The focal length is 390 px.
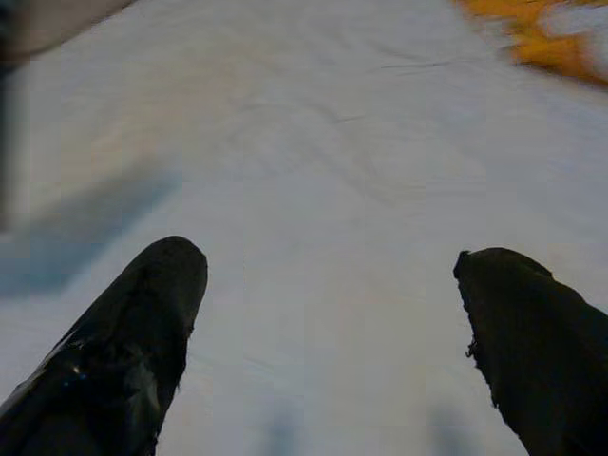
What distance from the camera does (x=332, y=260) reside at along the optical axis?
28.5 cm

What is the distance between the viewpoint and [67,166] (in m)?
0.384

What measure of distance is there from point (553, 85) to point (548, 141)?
0.429ft

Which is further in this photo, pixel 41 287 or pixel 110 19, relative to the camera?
pixel 110 19

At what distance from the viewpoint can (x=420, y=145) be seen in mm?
390

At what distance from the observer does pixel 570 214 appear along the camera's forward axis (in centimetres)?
31.0

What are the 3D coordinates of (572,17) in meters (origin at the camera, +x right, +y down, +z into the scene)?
(0.417, -0.326, 0.602)

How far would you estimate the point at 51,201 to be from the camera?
34.2cm

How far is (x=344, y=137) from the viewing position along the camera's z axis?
16.09 inches

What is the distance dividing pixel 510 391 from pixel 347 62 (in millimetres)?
548

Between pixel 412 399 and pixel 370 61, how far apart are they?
478 mm

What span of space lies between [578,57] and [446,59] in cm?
15.6

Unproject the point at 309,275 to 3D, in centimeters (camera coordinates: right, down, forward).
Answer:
(0.3, 3.6, 27.6)

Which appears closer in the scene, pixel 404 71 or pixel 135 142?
pixel 135 142

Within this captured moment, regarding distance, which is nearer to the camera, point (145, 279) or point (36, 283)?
point (145, 279)

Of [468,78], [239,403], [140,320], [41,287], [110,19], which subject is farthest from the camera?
[110,19]

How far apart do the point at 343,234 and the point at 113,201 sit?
206mm

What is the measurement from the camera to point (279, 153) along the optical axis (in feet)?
1.282

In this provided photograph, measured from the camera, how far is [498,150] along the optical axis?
0.379m

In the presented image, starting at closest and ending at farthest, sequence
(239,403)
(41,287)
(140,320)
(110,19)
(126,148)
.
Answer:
(140,320) → (239,403) → (41,287) → (126,148) → (110,19)

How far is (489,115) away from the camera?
427 millimetres

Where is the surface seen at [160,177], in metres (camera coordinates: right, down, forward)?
(-0.139, -0.046, 0.367)

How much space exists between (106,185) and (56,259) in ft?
0.311
